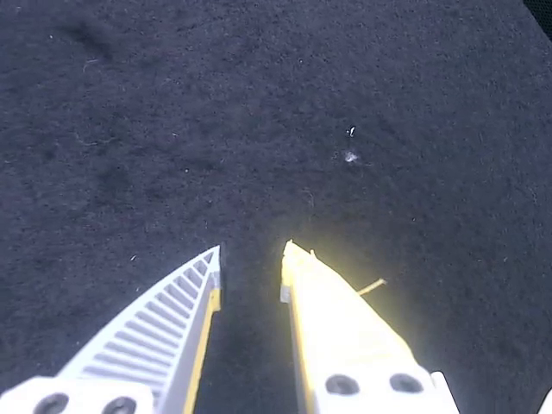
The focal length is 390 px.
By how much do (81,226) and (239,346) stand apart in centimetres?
8.7

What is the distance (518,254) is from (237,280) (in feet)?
0.624

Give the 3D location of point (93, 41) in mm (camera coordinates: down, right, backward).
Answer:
(-84, -92, -198)

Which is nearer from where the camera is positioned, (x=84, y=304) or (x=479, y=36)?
(x=84, y=304)

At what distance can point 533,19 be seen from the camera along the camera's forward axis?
350 millimetres

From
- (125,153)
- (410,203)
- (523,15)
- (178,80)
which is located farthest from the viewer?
(523,15)

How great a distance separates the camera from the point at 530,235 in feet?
0.867

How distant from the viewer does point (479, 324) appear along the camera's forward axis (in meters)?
0.226

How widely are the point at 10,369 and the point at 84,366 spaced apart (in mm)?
88

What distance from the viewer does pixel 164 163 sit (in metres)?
0.191

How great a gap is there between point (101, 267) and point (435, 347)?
174 mm

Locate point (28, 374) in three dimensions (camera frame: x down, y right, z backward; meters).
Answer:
(0.063, -0.092, -0.145)

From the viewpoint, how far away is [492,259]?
0.806 feet

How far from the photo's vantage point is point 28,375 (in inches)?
5.71

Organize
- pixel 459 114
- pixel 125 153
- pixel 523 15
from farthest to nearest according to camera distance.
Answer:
1. pixel 523 15
2. pixel 459 114
3. pixel 125 153

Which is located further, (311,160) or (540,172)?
(540,172)

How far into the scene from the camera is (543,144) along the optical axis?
0.983ft

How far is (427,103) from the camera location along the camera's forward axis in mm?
271

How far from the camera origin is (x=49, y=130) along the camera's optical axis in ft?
0.579

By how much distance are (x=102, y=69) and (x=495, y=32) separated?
0.308m

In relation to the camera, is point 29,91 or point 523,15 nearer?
point 29,91

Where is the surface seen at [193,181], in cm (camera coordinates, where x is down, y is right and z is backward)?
(-1.3, -4.0, -19.3)

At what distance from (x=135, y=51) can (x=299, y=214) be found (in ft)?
0.397
